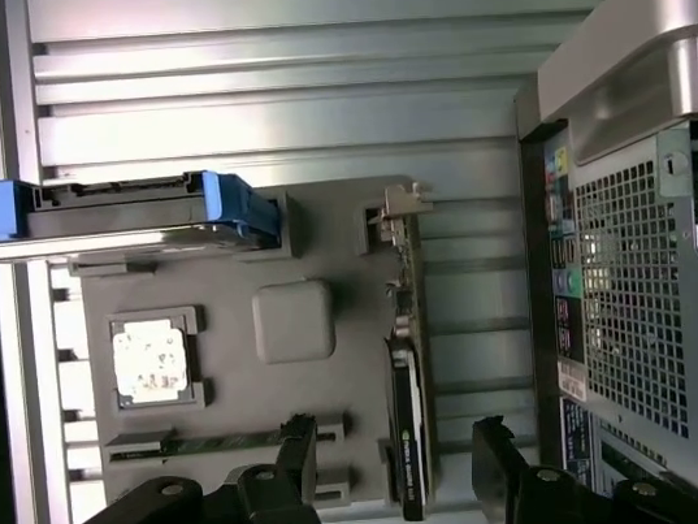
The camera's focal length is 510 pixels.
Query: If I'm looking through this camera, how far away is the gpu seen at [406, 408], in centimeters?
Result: 25.3 centimeters
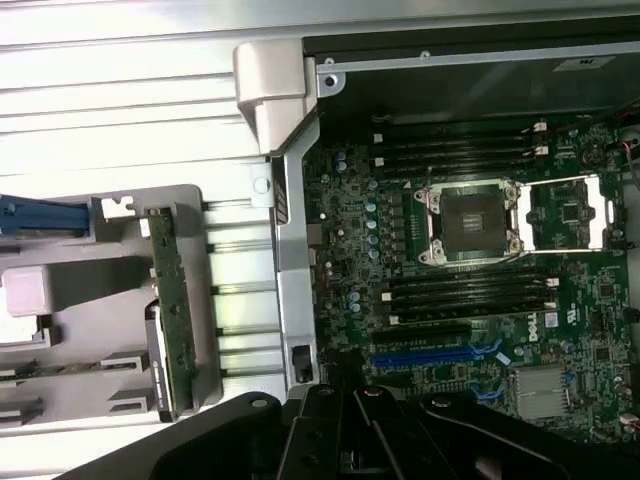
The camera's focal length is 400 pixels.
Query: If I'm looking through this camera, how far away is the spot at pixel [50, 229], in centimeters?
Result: 28.3 centimeters
